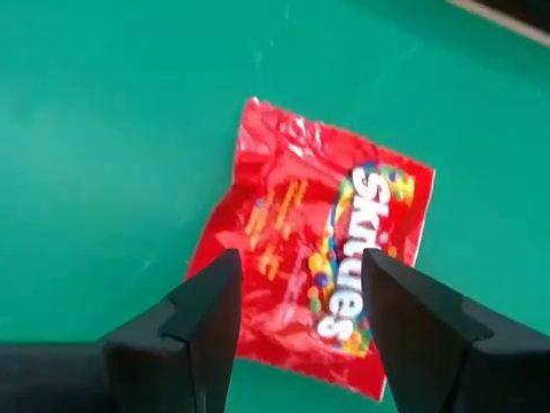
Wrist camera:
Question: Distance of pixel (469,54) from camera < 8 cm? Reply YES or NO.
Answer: NO

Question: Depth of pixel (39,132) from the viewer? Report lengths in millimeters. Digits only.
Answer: 125

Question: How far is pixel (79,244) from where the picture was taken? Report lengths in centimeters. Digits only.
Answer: 12.3

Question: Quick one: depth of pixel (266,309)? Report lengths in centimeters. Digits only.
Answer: 11.6

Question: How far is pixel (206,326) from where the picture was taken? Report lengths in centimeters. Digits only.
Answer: 6.5

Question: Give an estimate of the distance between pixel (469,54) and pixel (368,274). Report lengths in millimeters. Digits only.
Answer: 97

